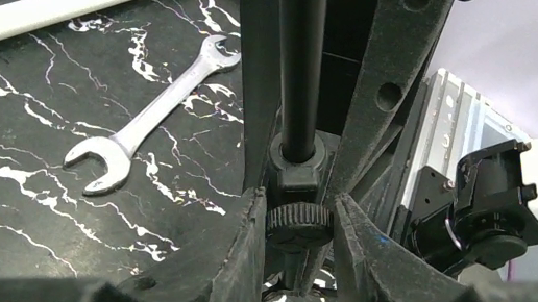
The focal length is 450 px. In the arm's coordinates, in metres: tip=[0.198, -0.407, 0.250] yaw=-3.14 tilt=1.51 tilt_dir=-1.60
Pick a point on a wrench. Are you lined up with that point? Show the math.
Wrench: at (113, 149)
Where the gripper would land, going straight down: (298, 199)
Offset right in the image ~ -0.065 m
Offset up in the image ~ 0.140 m
Image right, in the arm's axes = (cos(yaw), sin(yaw)) = (cos(-3.14), sin(-3.14)) = (-1.000, -0.002)
Image up, in the arm's axes = (-sin(yaw), cos(yaw)) = (0.002, -1.000)
Move = offset right * image right + offset up * image up = -0.065 * (-1.000, -0.002) + 0.140 * (0.002, -1.000) = (0.065, -0.140) m
Target = tip + move = (0.198, -0.407) + (0.065, -0.140) = (0.263, -0.547) m
Length of the move = sqrt(0.065**2 + (-0.140)**2) = 0.154 m
Lined up (within 0.02 m)? 0.154 >= 0.02, so no
